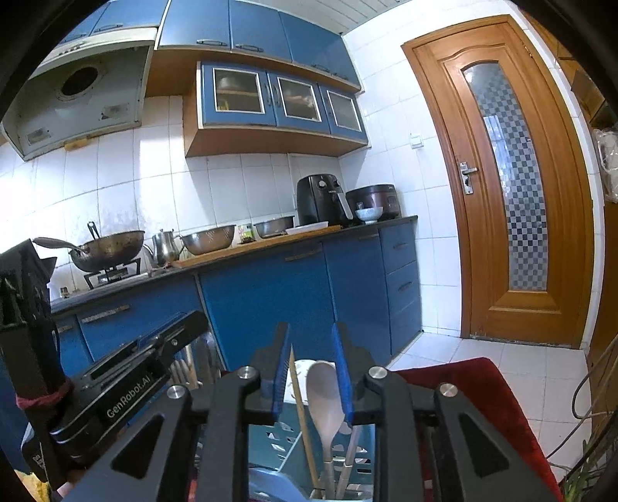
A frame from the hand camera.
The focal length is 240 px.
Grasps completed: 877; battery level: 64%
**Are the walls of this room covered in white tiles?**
Yes, they are.

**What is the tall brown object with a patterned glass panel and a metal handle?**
A wooden door

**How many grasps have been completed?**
877 grasps have been completed.

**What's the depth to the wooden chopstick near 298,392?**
151 millimetres

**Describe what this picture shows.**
A robot gripper reaches toward a container of utensils in a kitchen with blue cabinets, white tiled walls, pans on the counter and a wooden door.

